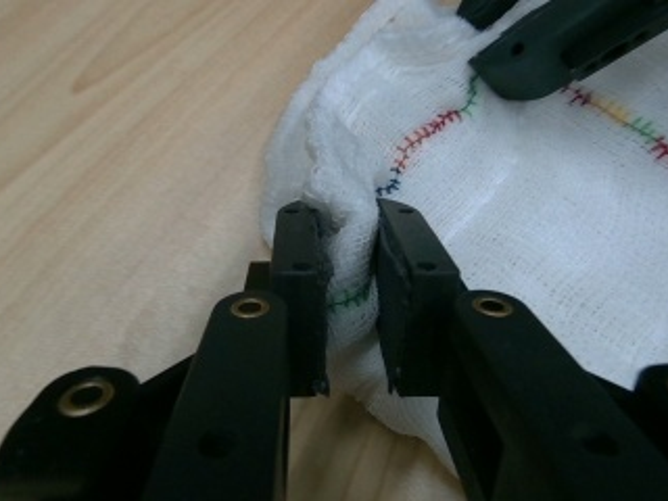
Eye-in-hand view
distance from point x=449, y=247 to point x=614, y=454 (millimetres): 63
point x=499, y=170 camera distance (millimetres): 115
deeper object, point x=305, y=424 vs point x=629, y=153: point x=629, y=153
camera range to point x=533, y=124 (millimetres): 121
